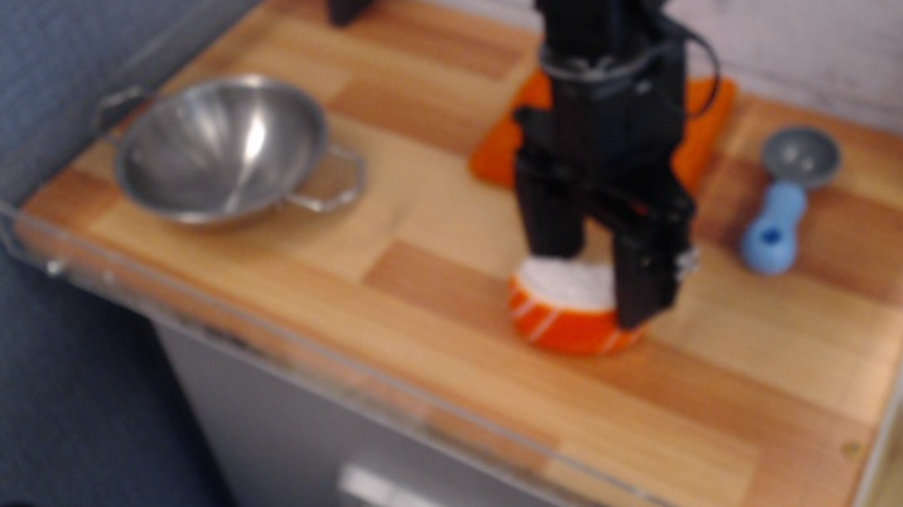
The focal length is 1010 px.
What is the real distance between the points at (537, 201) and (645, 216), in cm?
6.2
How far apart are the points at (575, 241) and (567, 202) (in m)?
0.022
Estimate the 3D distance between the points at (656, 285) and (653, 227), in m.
0.038
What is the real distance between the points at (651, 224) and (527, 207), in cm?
7.2
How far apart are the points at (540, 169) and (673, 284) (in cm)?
7.1
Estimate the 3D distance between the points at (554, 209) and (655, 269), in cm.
6.7
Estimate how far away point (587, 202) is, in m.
0.399
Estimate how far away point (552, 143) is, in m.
0.396
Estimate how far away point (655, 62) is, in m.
0.364
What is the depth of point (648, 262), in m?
0.370
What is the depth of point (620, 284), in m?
0.385
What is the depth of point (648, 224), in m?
0.368
